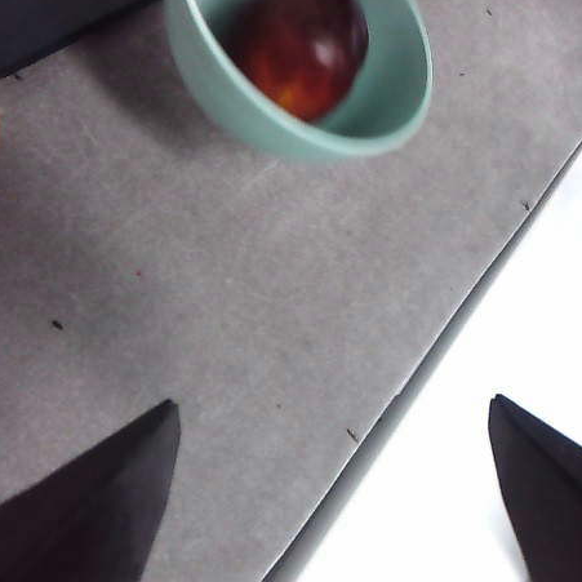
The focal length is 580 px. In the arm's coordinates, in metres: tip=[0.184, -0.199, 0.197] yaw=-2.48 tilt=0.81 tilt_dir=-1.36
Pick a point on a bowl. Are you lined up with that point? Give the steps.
Bowl: at (398, 85)
Going straight down, the gripper lands at: (181, 457)
Error right in the image ≈ 0.079 m
Error up in the image ≈ 0.178 m
Image right, in the arm's axes = (cos(yaw), sin(yaw)) = (cos(-2.48), sin(-2.48)) = (-0.789, -0.614)
Image up, in the arm's axes = (-sin(yaw), cos(yaw)) = (0.614, -0.789)
Move = error right × image right + error up × image up = 0.079 × (-0.789, -0.614) + 0.178 × (0.614, -0.789) = (0.047, -0.189) m
Goal = tip + move = (0.184, -0.199) + (0.047, -0.189) = (0.231, -0.388) m
Distance to move = √(0.047² + (-0.189)²) = 0.195 m
Lined up (within 0.02 m)? 0.195 ≥ 0.02, so no
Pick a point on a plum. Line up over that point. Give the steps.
Plum: at (301, 43)
Going straight down, the gripper lands at: (181, 457)
Error right in the image ≈ 0.021 m
Error up in the image ≈ 0.171 m
Image right, in the arm's axes = (cos(yaw), sin(yaw)) = (cos(-2.48), sin(-2.48)) = (-0.789, -0.614)
Image up, in the arm's axes = (-sin(yaw), cos(yaw)) = (0.614, -0.789)
Move = error right × image right + error up × image up = 0.021 × (-0.789, -0.614) + 0.171 × (0.614, -0.789) = (0.088, -0.148) m
Goal = tip + move = (0.184, -0.199) + (0.088, -0.148) = (0.272, -0.347) m
Distance to move = √(0.088² + (-0.148)²) = 0.172 m
Lined up to begin with (within 0.02 m)? 0.172 ≥ 0.02, so no
